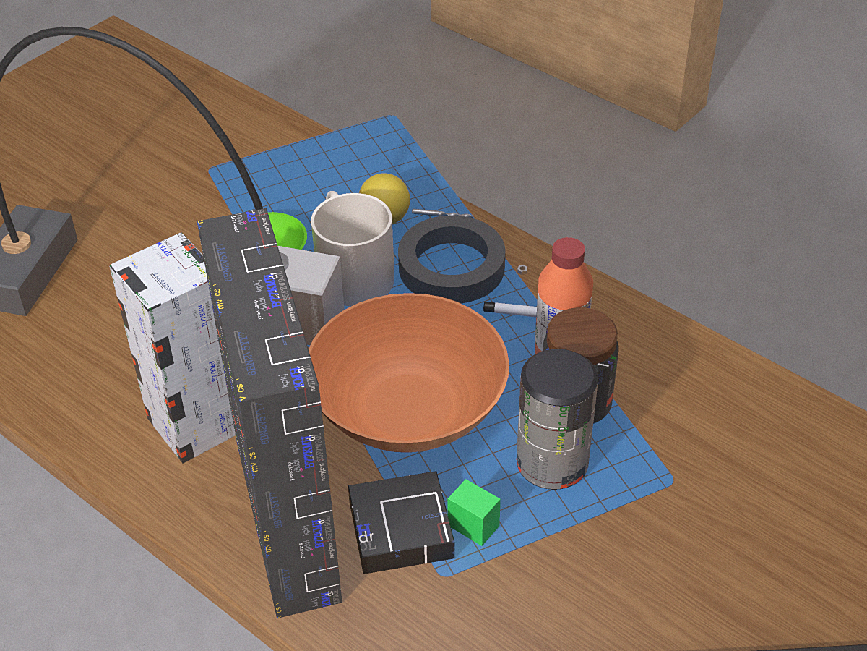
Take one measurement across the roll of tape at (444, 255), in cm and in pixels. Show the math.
Physical span ≈ 11.5 cm
Opposite edges: (399, 245), (504, 269)
Apparent span = √((504 - 399)² + (269 - 245)²) = 108 px
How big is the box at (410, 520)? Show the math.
Physical span ≈ 8.0 cm
Opposite edges: (354, 530), (446, 514)
Apparent span = √((446 - 354)² + (530 - 514)²) = 93 px
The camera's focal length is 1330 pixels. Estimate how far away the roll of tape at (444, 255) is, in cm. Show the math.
Depth = focal length · physical span / apparent span = 1330 · 11.5 / 108 = 141.6 cm
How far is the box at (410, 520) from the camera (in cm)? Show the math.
Depth = focal length · physical span / apparent span = 1330 · 8.0 / 93 = 114.4 cm
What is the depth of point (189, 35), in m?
3.058
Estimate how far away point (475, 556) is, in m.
1.153
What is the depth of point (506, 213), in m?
2.601
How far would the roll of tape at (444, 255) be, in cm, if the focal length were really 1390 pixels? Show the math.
Depth = focal length · physical span / apparent span = 1390 · 11.5 / 108 = 148.0 cm
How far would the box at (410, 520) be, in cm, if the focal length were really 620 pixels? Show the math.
Depth = focal length · physical span / apparent span = 620 · 8.0 / 93 = 53.3 cm
